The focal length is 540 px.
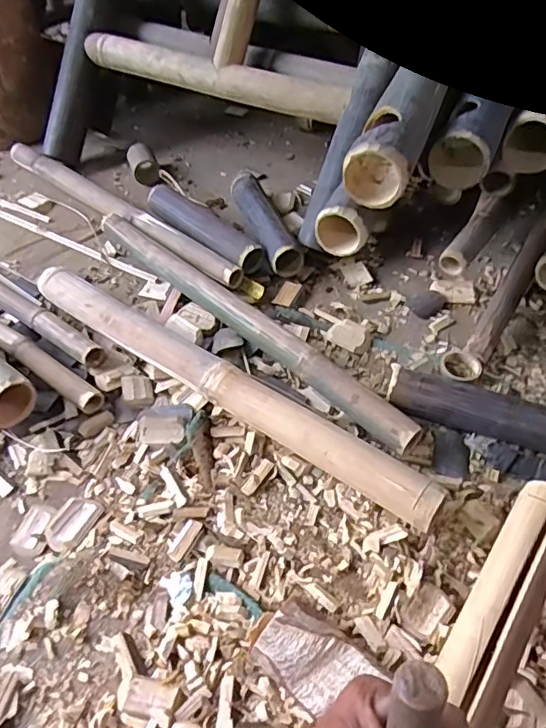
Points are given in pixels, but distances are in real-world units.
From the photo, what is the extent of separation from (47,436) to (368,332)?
0.46 m

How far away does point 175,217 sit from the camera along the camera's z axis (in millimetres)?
930

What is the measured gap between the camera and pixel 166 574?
583 millimetres

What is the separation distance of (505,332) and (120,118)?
95.9 centimetres

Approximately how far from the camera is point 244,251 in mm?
850

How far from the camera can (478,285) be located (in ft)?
2.77

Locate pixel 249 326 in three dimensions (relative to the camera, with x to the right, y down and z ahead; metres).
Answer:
(-0.033, -0.052, 0.754)

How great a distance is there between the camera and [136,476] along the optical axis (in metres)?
0.67

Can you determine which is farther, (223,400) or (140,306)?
(140,306)

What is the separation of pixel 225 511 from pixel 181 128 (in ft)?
3.06

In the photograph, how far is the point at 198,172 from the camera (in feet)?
3.62

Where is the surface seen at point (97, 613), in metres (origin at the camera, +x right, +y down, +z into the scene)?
(-0.184, 0.261, 0.564)

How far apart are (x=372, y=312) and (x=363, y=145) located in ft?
1.16

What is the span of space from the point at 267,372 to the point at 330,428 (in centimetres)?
16.3

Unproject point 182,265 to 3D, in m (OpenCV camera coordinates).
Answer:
(-0.143, -0.155, 0.851)

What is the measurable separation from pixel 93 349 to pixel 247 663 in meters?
0.45

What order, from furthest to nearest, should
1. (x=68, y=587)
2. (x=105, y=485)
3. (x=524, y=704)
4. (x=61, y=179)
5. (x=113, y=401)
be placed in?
1. (x=61, y=179)
2. (x=113, y=401)
3. (x=105, y=485)
4. (x=68, y=587)
5. (x=524, y=704)

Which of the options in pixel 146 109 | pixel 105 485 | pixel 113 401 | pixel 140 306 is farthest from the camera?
pixel 146 109

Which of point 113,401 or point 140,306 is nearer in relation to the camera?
point 113,401

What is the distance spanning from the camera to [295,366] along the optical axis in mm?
715

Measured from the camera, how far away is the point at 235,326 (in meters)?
0.77

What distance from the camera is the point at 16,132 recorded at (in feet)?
3.91

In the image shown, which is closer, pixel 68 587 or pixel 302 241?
pixel 68 587
